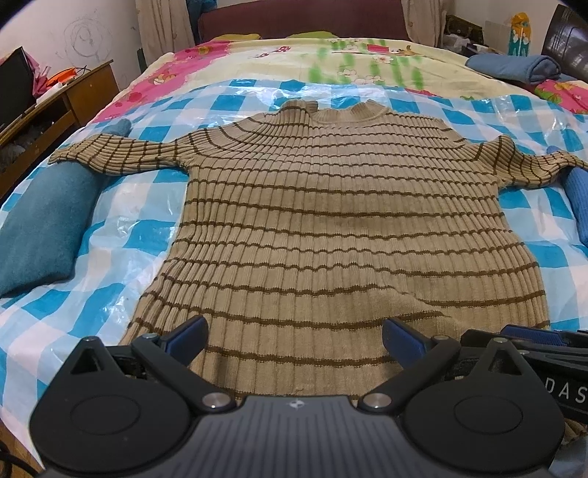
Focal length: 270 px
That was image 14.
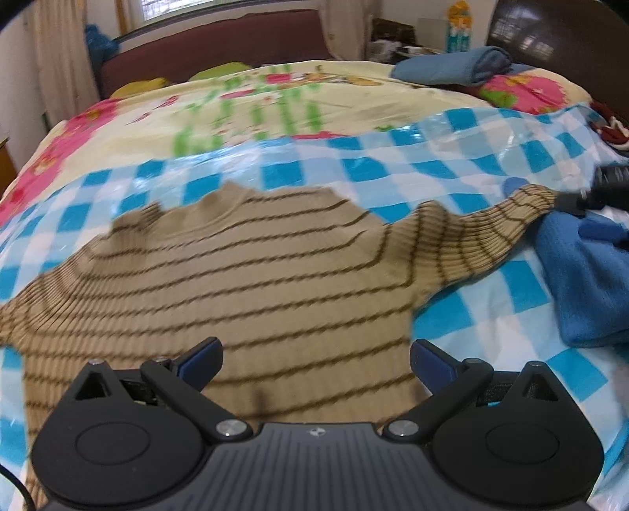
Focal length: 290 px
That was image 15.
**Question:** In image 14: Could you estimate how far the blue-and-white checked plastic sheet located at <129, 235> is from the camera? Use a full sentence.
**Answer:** The picture puts the blue-and-white checked plastic sheet located at <129, 235> at a depth of 10.4 inches.

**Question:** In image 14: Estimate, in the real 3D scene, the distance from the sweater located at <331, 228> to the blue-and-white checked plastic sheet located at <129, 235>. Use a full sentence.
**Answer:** The distance separating the sweater located at <331, 228> and the blue-and-white checked plastic sheet located at <129, 235> is roughly 8.7 inches.

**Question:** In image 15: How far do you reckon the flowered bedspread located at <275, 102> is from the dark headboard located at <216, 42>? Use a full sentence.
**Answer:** Going straight from the flowered bedspread located at <275, 102> to the dark headboard located at <216, 42> covers 62.5 inches.

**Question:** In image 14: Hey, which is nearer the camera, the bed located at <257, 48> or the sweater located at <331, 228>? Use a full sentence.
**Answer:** Of the bed located at <257, 48> and the sweater located at <331, 228>, the camera is closer to the sweater.

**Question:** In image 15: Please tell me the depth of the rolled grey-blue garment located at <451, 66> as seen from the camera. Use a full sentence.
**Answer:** The camera is separated from the rolled grey-blue garment located at <451, 66> by 22.3 inches.

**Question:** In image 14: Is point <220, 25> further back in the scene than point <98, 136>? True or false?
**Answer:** True

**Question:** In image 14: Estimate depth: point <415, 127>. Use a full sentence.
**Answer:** In camera coordinates, point <415, 127> has a depth of 14.2 inches.

